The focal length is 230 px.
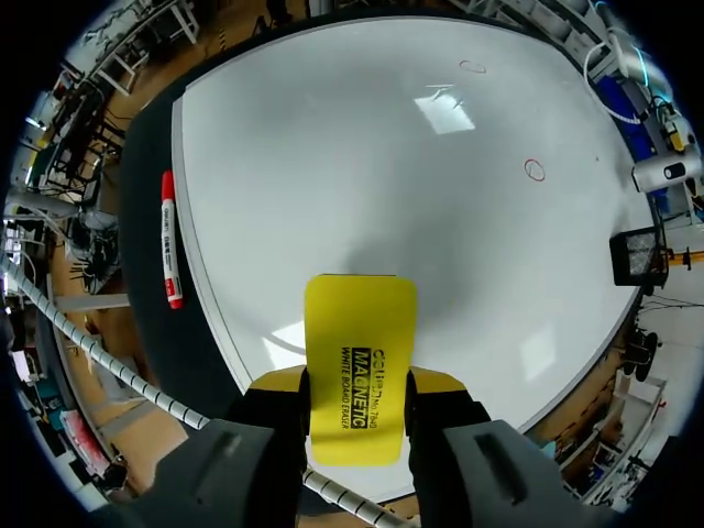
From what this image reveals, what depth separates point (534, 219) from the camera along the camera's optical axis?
6.95 inches

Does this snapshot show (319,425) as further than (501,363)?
No

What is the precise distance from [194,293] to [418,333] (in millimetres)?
199

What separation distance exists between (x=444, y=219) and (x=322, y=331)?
13.7 cm

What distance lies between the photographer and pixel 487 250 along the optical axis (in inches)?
6.87

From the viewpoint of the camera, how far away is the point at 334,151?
177mm

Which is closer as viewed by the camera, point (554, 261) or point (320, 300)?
point (320, 300)

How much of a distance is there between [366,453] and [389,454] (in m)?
0.012

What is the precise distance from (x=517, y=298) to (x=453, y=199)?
0.349 feet

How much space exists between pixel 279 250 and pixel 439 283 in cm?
12.6

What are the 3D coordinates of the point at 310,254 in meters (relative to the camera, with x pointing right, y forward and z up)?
(-0.036, 0.173, 0.011)

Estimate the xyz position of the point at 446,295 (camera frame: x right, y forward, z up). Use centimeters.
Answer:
(6.9, 17.2, -2.0)

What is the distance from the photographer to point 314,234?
17.3cm

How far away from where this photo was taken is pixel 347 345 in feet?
0.293

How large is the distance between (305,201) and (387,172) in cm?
7.1

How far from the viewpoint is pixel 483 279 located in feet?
0.568

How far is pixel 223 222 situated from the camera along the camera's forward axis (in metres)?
0.173

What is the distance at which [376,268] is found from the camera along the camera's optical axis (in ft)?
0.567

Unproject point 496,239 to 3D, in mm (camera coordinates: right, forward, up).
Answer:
(121, 175, 26)

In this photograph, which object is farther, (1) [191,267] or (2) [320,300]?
(1) [191,267]

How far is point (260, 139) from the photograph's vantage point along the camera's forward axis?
0.177 m
